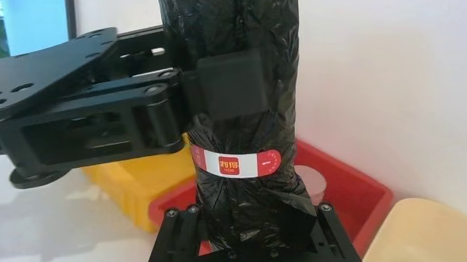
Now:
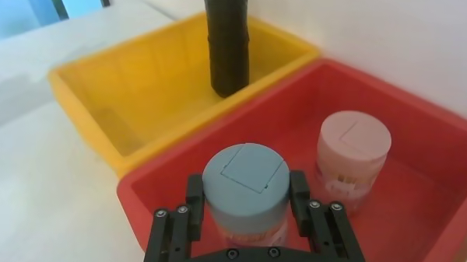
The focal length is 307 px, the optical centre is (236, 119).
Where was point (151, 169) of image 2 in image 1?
[171, 197]
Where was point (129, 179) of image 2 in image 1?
[156, 202]
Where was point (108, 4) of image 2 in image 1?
hidden
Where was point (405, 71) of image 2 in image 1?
[331, 144]
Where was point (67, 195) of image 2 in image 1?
[76, 226]
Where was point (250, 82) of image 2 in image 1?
hidden
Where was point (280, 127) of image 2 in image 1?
hidden
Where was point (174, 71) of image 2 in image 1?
hidden
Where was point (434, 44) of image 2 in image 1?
[347, 128]
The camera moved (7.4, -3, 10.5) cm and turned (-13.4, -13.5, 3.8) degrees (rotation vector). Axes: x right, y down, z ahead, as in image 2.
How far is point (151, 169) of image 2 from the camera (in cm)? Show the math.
In image 1: (171, 197)
Lens distortion: small
Without the rotation = (171, 197) rotated by (13.4, 13.5, -3.8) degrees = (248, 124)
Parallax in x = 248 - 151 = 97 px
Pixels from centre = 248 - 236 = 12 px
Depth = (focal length * move right - pixels from centre * move ahead) / parallax = (307 * 7.4 - 12 * 10.5) / 97 = (2271.8 - 126) / 97 = 2145.8 / 97 = 22.1 cm
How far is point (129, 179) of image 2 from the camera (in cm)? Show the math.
In image 1: (156, 202)
Lens distortion: small
Without the rotation = (156, 202) rotated by (13.4, 13.5, -3.8) degrees = (235, 129)
Parallax in x = 235 - 129 = 106 px
Pixels from centre = 235 - 236 = -1 px
Depth = (focal length * move right - pixels from centre * move ahead) / parallax = (307 * 7.4 - (-1) * 10.5) / 106 = (2271.8 - (-10.5)) / 106 = 2282.3 / 106 = 21.5 cm
